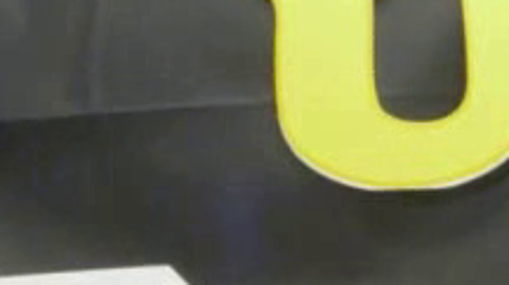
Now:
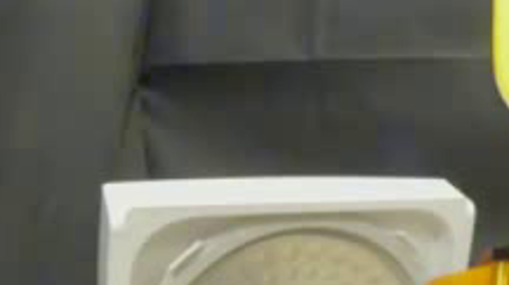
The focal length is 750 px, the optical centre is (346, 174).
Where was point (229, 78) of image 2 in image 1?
[6, 136]
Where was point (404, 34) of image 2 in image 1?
[183, 80]
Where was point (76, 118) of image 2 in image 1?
out of view
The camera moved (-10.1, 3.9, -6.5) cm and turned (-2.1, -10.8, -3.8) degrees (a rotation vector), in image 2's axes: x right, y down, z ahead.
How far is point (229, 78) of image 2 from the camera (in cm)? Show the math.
In image 1: (6, 136)
Lens distortion: too large to triangulate
Depth by eye ≈ 108.7 cm
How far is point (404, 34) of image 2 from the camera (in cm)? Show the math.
In image 1: (183, 80)
Lens distortion: too large to triangulate
Depth by eye ≈ 101.3 cm
